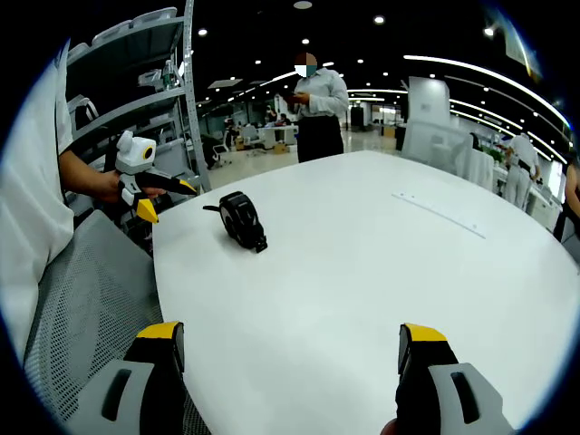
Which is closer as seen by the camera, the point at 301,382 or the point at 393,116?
the point at 301,382

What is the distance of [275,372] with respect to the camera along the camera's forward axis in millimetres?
150

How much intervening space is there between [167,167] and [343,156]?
115.5cm

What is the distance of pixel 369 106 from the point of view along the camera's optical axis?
5006mm

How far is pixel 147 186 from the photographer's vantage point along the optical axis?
29.8cm

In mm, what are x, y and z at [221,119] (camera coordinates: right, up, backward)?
(-2294, 3574, -5132)

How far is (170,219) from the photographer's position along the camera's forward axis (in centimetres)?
47.8

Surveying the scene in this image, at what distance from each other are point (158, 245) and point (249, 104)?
6.59 m

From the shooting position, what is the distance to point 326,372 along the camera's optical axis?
0.15m

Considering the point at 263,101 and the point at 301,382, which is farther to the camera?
the point at 263,101

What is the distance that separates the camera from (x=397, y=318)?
0.600ft

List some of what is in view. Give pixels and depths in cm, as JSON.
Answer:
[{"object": "tape measure", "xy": [239, 217], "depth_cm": 31.3}]

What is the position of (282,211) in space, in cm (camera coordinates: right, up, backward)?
(-2.4, 4.3, -43.9)

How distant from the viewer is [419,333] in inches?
3.05

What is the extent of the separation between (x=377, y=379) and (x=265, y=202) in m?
0.45

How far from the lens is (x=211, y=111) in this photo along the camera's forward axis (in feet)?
16.13

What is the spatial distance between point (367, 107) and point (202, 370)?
6919 mm

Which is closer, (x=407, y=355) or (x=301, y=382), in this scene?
(x=407, y=355)
